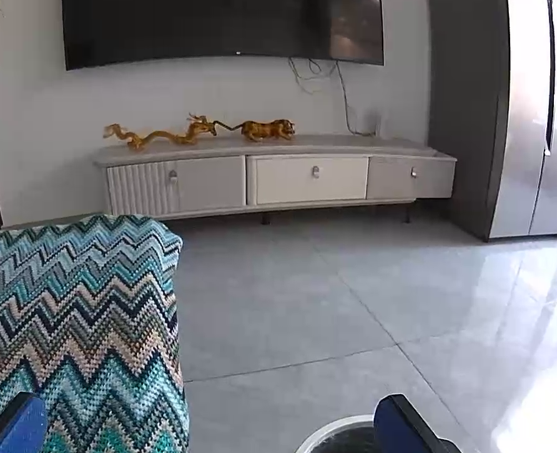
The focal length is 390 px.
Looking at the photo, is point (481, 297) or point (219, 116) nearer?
point (481, 297)

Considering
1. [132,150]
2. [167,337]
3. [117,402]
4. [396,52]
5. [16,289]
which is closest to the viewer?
[117,402]

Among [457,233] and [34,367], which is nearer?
[34,367]

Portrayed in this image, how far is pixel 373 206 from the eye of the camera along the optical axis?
2.178 m

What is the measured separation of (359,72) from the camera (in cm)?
196.2

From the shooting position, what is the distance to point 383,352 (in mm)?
1036

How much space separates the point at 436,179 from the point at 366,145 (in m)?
0.452

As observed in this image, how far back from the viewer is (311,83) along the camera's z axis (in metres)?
1.907

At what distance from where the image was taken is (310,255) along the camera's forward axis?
62.77 inches

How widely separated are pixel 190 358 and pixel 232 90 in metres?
1.303

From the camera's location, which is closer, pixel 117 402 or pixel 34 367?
pixel 117 402

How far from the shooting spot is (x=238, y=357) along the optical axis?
984 millimetres

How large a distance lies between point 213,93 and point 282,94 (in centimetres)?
34.9

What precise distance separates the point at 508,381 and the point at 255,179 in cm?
126.2

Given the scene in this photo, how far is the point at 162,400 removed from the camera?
0.862 ft

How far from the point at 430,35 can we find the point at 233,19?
1.197m

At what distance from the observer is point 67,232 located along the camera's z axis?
54.4 centimetres

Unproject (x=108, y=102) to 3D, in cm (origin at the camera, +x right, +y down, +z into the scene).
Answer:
(-75.9, -60.6, 161.1)

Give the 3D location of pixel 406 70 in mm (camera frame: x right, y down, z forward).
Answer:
(771, -921, 2046)

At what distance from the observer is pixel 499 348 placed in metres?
1.062

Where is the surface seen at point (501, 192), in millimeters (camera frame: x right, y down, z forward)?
(1155, -215, 1746)

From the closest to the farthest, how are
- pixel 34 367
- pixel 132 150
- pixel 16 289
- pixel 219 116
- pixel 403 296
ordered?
pixel 34 367
pixel 16 289
pixel 403 296
pixel 132 150
pixel 219 116

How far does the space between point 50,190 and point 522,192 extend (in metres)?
2.453
